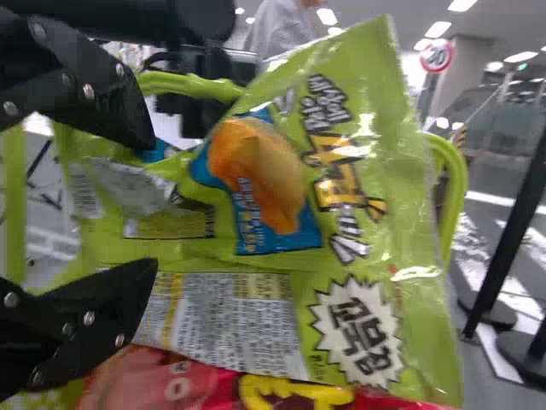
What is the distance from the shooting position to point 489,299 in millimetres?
1742

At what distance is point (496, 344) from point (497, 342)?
17 mm

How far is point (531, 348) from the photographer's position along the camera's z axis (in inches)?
63.11

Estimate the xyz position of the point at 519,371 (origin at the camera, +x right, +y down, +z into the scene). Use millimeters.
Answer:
(1103, 769, 1514)

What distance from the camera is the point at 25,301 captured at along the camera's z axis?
0.095m

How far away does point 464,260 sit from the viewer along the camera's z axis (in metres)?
2.611

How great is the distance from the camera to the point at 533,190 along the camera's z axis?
1.507m

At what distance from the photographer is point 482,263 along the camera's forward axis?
2.597 metres

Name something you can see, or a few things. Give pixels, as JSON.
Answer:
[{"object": "red bag", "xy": [316, 395]}, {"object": "green bag", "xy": [340, 256]}]

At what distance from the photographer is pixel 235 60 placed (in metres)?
0.211

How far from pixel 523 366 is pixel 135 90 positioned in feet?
6.467

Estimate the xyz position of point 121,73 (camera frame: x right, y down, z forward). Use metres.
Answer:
(-0.066, -0.055, 0.142)

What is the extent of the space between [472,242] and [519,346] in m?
1.514

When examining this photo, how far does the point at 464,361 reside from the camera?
1.554 meters
